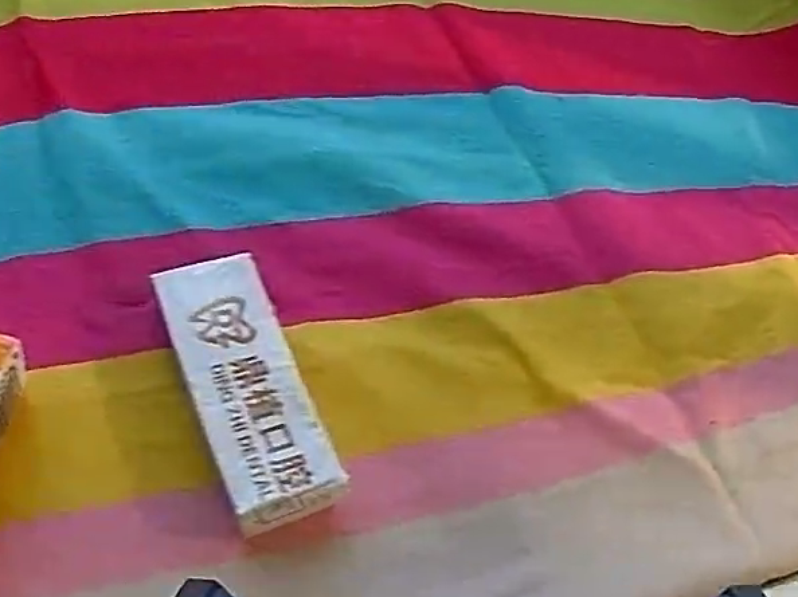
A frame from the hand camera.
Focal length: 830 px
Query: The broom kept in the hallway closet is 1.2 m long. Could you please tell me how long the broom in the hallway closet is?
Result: It is 1.2 m long.
Query: Using depth, how far is the long white box seen at 249,395 from the striped cloth seen at 349,52? Measure in m. No need to be exact.
Result: 0.19
Query: Is the long white box seen at 249,395's width under 0.06 m? Answer yes or no.
Result: Yes.
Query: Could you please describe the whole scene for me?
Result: A long white box with a brown logo, Chinese characters and smaller Latin lettering lies on a cloth with bold stripes in colors such as red, blue, magenta, yellow and pink. Part of another object, orange on top, shows at the left edge. Two dark tips, likely the gripper's, are just visible along the bottom edge.
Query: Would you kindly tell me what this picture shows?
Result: It shows a white printed box resting on a colorful striped cloth, with part of an orange-topped object at the left edge.
